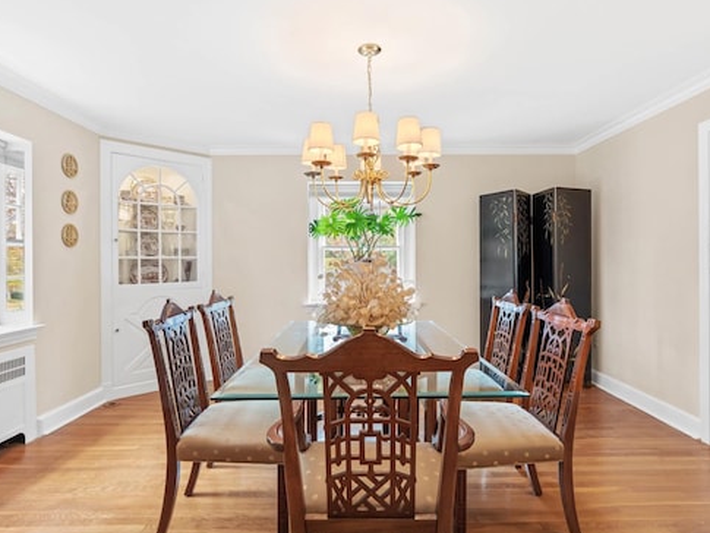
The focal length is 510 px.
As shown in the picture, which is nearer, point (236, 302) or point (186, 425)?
point (186, 425)

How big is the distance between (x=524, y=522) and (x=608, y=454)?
1.11 m

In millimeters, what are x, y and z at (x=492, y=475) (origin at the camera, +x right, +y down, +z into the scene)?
(776, 1175, 2798)

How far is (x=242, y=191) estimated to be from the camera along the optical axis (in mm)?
5170

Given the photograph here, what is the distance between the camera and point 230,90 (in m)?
3.54

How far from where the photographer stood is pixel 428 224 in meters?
5.17

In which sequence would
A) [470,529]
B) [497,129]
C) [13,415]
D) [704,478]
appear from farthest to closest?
[497,129] > [13,415] > [704,478] > [470,529]

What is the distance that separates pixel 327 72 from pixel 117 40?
1177mm

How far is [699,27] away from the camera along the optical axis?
263cm

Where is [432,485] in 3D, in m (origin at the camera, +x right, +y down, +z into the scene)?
(0.25, 0.71, 1.61)

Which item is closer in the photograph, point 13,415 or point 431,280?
point 13,415

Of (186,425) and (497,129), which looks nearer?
(186,425)

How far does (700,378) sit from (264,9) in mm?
3494

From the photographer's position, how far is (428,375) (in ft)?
6.57

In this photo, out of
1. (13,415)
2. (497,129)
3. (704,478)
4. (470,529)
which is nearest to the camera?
(470,529)

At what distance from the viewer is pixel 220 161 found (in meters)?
5.17

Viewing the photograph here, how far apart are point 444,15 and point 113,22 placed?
1.63m

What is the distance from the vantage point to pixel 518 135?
4.74 meters

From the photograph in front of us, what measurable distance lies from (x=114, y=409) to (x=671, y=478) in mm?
3996

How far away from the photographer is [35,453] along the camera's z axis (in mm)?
3196

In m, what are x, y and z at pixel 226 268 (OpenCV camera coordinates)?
(-1.30, 0.03, 5.16)

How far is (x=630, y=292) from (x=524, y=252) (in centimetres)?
96

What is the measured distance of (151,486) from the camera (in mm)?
2684
